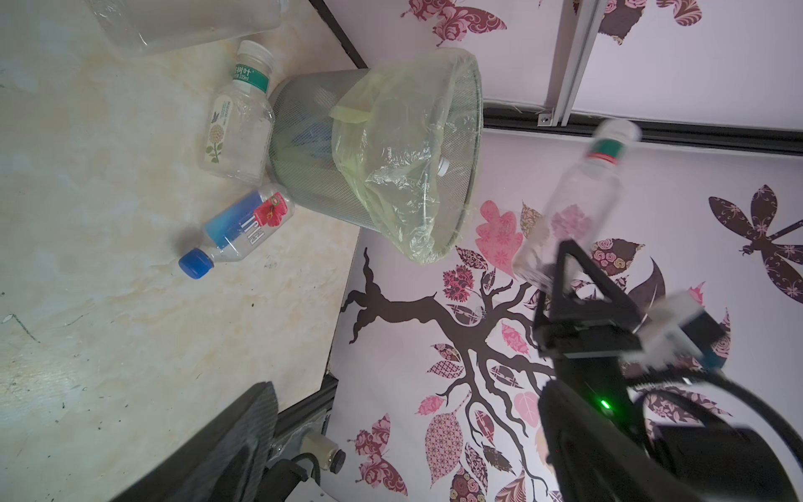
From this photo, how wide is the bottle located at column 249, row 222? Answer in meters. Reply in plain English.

The breadth of the bottle located at column 249, row 222 is about 0.064 m.

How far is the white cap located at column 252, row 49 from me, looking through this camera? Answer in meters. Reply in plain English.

Looking through the camera, the white cap located at column 252, row 49 is about 0.351 m away.

